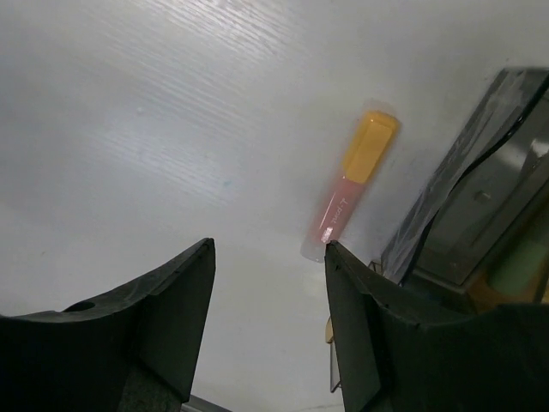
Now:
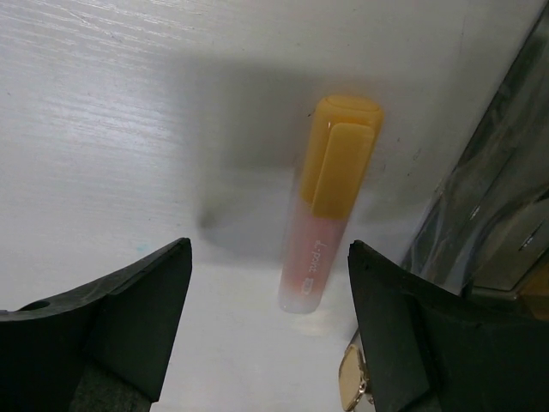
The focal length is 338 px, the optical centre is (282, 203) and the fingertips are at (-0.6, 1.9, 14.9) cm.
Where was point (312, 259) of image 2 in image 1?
[336, 212]
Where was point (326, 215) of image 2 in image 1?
[353, 179]
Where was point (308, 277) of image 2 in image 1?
[329, 227]
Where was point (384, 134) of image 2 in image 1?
[397, 140]
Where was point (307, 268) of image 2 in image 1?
[330, 219]
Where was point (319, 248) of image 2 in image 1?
[342, 204]
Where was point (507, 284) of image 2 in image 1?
[458, 279]
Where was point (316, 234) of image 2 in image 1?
[344, 193]
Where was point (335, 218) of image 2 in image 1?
[359, 182]
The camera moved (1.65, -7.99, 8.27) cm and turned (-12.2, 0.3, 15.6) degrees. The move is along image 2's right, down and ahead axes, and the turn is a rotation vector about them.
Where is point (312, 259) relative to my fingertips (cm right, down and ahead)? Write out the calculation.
Match in image 1: (336, 212)
Lens distortion: small
Without the rotation = (336, 212) rotated by (12.2, -0.3, -15.6) degrees = (326, 125)
Shift in y = 125 − 259 = -134 px
Pixels from centre = 125 − 203 = -78 px
Depth = (focal length × move down − pixels from centre × move ahead) ÷ shift = (338 × (-7.99) − (-78) × 8.27) ÷ (-134) = (-2700.62 − (-645.06)) ÷ (-134) = -2055.56 ÷ (-134) = 15.3 cm
Right of the camera = (x − centre x) × depth ÷ focal length = (312 − 282) × 15.3 ÷ 338 = 1.4 cm
Down from the camera = (y − centre y) × depth ÷ focal length = (259 − 203) × 15.3 ÷ 338 = 2.5 cm
Offset = (right, down, depth) − fingertips = (1.4, 2.5, 15.3) − (-0.6, 1.9, 14.9) = (2.0, 0.6, 0.4) cm
If I closed now, would that point be between the fingertips? yes
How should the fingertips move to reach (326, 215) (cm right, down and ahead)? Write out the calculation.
Match in image 1: (353, 179)
Lens distortion: small
Without the rotation = (353, 179) rotated by (12.2, -0.3, -15.6) degrees = (335, 86)
Shift in y = 86 − 215 = -129 px
Pixels from centre = 86 − 203 = -117 px
Depth = (focal length × move down − pixels from centre × move ahead) ÷ shift = (338 × (-7.99) − (-117) × 8.27) ÷ (-129) = (-2700.62 − (-967.59)) ÷ (-129) = -1733.03 ÷ (-129) = 13.4 cm
Right of the camera = (x − centre x) × depth ÷ focal length = (326 − 282) × 13.4 ÷ 338 = 1.7 cm
Down from the camera = (y − centre y) × depth ÷ focal length = (215 − 203) × 13.4 ÷ 338 = 0.5 cm
Offset = (right, down, depth) − fingertips = (1.7, 0.5, 13.4) − (-0.6, 1.9, 14.9) = (2.3, -1.4, -1.5) cm
If I closed now, would that point be between the fingertips? no
